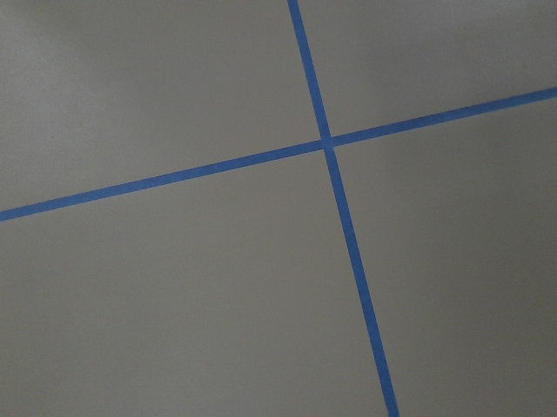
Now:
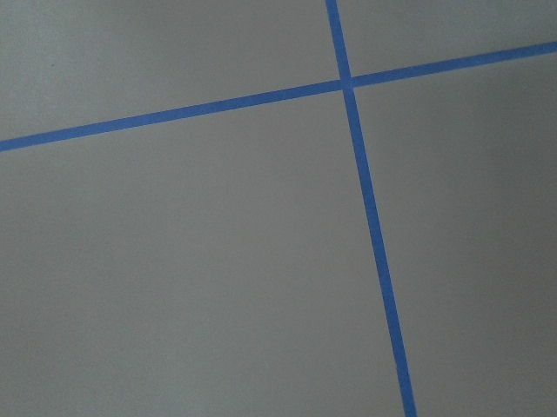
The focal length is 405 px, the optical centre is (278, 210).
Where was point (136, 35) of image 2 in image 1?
[129, 106]
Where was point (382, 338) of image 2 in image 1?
[373, 385]
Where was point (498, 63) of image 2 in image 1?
[468, 118]
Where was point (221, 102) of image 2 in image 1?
[211, 166]
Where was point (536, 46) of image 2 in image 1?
[503, 100]
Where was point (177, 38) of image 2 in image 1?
[168, 108]
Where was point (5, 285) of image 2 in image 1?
[12, 349]
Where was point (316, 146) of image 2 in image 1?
[301, 203]
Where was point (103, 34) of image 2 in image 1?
[98, 106]
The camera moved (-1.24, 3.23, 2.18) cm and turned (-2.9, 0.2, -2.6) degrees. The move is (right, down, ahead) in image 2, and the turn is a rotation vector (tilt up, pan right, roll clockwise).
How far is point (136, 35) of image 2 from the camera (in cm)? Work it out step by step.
In image 1: (129, 106)
Lens distortion: small
Without the rotation = (129, 106) rotated by (2.9, -0.2, 2.6) degrees = (131, 77)
Shift in y = 77 - 35 = 42 px
Pixels from centre = 77 - 210 = -133 px
Depth = (focal length * move down - pixels from centre * move ahead) / shift = (405 * 3.23 - (-133) * 2.18) / 42 = (1308.15 - (-289.94)) / 42 = 1598.09 / 42 = 38.0 cm
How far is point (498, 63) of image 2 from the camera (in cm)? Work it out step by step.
In image 1: (468, 118)
Lens distortion: small
Without the rotation = (468, 118) rotated by (2.9, -0.2, 2.6) degrees = (473, 105)
Shift in y = 105 - 63 = 42 px
Pixels from centre = 105 - 210 = -105 px
Depth = (focal length * move down - pixels from centre * move ahead) / shift = (405 * 3.23 - (-105) * 2.18) / 42 = (1308.15 - (-228.9)) / 42 = 1537.05 / 42 = 36.6 cm
